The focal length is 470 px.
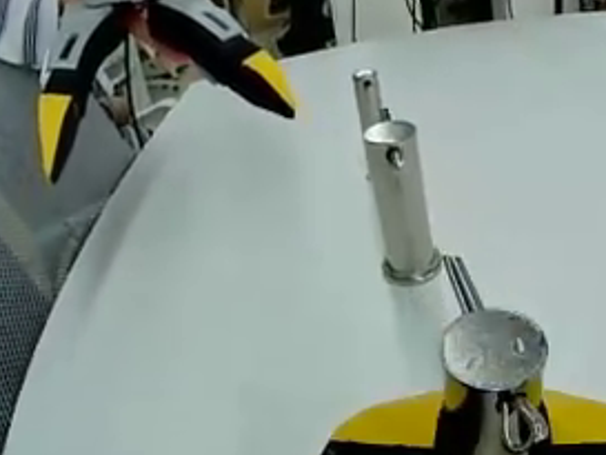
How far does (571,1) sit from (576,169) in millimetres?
2070

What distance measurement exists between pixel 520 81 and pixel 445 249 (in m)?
0.242

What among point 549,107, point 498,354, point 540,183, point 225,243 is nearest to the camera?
point 498,354

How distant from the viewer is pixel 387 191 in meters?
0.171

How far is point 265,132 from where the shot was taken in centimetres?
38.7

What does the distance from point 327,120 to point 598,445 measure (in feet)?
1.093

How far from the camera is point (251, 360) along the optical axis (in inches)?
7.20

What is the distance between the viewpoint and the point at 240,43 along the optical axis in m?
0.285

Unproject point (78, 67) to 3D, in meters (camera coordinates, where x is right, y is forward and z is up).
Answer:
(-0.139, 0.242, 0.085)

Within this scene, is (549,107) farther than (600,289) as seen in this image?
Yes

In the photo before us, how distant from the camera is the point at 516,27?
527 mm

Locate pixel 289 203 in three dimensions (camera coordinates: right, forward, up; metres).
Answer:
(-0.008, 0.277, 0.014)

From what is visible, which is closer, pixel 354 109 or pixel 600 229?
pixel 600 229

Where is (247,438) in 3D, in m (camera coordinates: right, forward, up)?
(-0.024, 0.153, -0.072)

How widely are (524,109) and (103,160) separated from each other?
0.359 m

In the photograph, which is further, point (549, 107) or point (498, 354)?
point (549, 107)

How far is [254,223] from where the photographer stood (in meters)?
0.269

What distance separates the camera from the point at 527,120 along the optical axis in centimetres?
29.3

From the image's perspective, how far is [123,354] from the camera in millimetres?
205

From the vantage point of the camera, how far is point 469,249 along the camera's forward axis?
200 mm

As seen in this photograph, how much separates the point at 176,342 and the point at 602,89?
1.173 ft

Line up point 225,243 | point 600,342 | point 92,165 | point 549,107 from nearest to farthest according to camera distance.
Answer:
point 600,342
point 225,243
point 549,107
point 92,165

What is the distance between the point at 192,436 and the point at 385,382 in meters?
0.075
